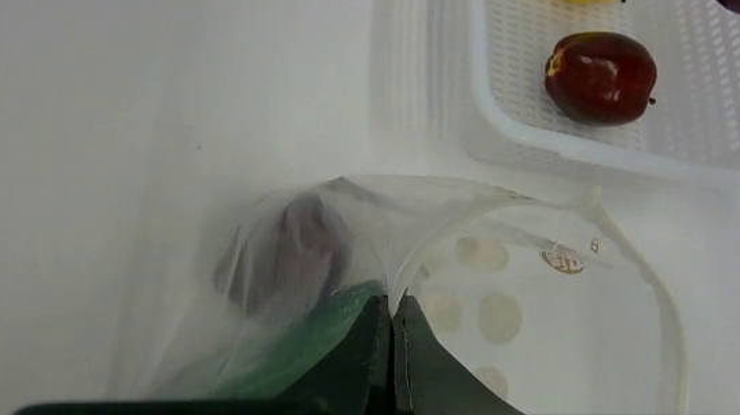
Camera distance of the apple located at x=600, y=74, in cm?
42.2
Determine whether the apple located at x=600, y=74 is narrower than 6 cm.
No
